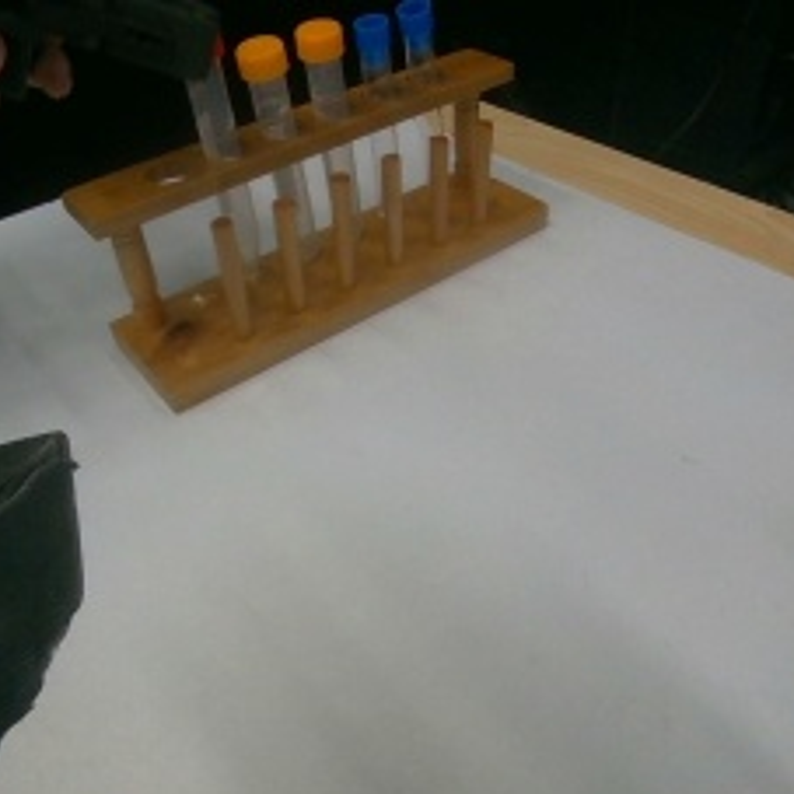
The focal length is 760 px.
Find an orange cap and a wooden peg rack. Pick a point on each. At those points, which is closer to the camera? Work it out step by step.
Orange cap: at (260, 50), depth ≈ 32.0 cm
Wooden peg rack: at (204, 337), depth ≈ 35.9 cm
Compare the depths: 32.0 < 35.9
Closer: orange cap
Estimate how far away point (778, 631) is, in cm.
24.8
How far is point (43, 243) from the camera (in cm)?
46.7
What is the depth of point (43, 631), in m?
0.08
